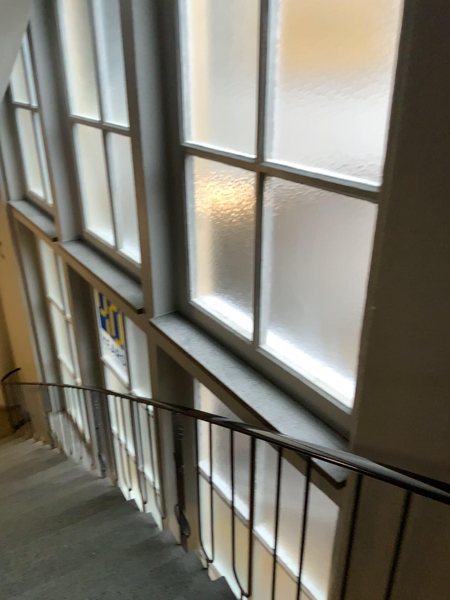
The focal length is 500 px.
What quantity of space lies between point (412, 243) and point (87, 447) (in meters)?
4.10

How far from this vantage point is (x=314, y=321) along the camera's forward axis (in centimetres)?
204

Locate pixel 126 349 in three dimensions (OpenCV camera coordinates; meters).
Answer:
(-0.80, 0.46, 4.10)

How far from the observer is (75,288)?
4.58 metres

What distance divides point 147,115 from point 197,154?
1.15ft

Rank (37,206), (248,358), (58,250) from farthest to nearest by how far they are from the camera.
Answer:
(37,206) > (58,250) > (248,358)

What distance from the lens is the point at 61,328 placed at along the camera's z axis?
4.78 metres

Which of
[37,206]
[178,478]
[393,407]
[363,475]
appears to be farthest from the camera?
[37,206]

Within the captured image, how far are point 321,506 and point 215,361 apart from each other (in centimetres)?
83

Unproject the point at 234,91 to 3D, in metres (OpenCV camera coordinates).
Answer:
(0.05, -1.00, 2.47)

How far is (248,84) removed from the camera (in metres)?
2.31

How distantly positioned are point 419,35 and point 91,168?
3298mm

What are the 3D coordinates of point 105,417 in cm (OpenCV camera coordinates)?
(-98, 102, 411)

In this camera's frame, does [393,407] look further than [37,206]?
No

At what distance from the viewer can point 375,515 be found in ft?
5.38

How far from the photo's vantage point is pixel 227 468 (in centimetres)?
313

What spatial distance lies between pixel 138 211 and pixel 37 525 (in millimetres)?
2345

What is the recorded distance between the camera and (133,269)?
358 centimetres

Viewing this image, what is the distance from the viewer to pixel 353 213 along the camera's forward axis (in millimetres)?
1704

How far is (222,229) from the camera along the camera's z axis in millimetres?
2801

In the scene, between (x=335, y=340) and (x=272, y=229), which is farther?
(x=272, y=229)

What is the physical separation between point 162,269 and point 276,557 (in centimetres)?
165

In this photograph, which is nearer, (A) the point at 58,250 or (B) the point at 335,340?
(B) the point at 335,340
